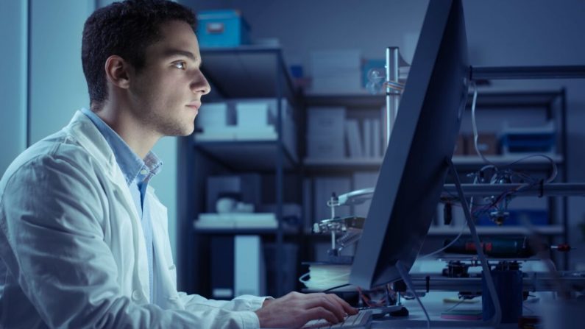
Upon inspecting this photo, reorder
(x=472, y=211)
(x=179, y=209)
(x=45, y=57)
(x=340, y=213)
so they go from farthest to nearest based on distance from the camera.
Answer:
1. (x=340, y=213)
2. (x=179, y=209)
3. (x=45, y=57)
4. (x=472, y=211)

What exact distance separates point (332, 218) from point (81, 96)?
5.11 feet

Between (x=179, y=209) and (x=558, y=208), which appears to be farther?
(x=558, y=208)

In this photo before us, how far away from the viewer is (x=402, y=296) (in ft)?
4.60

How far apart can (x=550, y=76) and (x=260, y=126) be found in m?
1.83

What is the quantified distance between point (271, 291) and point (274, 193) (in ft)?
3.43

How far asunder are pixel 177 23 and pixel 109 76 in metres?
0.20

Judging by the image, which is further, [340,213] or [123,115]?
[340,213]

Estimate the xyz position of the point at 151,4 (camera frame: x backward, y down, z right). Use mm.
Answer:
(-1437, -369, -325)

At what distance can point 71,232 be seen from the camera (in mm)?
927

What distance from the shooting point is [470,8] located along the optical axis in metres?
4.06

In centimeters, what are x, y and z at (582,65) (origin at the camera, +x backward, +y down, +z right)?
(-117, -18, 54)

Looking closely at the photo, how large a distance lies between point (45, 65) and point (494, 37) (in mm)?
2825

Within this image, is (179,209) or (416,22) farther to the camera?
(416,22)

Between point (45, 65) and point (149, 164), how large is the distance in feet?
3.61

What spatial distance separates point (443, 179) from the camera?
961mm

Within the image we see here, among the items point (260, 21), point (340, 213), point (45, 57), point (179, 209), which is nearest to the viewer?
point (45, 57)

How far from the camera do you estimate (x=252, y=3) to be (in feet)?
13.9

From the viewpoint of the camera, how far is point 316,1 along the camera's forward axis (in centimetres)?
419

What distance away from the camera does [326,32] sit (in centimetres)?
417

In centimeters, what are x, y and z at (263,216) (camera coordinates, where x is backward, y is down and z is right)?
(-287, 24, -13)

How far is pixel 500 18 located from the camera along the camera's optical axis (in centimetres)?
405

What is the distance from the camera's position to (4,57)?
2.17 meters
